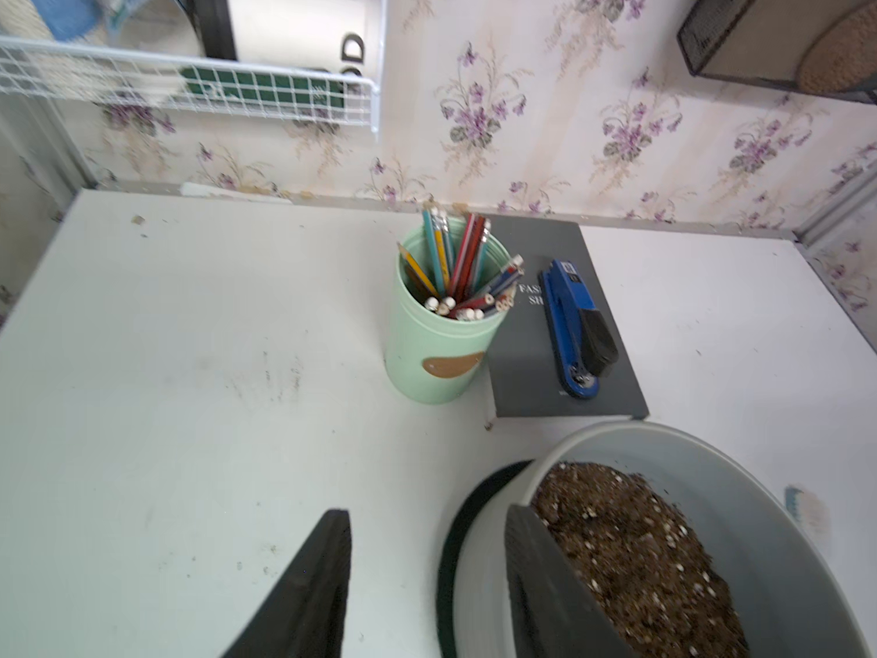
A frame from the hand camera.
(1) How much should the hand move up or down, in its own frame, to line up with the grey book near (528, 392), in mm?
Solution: Down by 167 millimeters.
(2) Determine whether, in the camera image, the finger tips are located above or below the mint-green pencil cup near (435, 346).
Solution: Below.
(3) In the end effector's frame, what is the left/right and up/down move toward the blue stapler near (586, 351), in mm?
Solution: Right by 153 millimeters, down by 123 millimeters.
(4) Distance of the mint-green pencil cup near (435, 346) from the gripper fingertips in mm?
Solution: 232 millimeters.
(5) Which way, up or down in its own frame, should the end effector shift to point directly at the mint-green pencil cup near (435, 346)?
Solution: Down.
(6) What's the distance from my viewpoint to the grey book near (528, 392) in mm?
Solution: 401 millimeters.
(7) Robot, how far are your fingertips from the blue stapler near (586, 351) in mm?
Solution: 327 millimeters.
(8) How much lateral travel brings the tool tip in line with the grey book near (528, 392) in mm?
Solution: Right by 100 millimeters.
